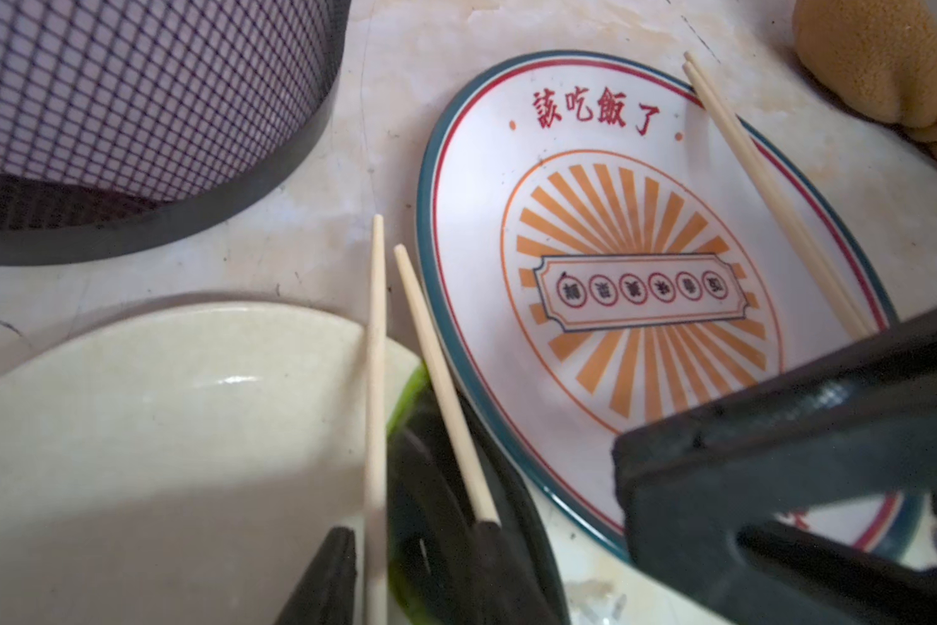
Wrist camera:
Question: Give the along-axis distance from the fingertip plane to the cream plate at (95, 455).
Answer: 1.2 cm

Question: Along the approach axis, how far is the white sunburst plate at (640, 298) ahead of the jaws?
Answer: 8.7 cm

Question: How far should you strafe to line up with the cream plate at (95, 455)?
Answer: 7.4 cm to the left

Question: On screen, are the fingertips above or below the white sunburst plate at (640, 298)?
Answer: Below

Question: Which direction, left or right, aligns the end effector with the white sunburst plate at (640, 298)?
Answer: Right

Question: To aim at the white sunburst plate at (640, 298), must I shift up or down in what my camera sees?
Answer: Up

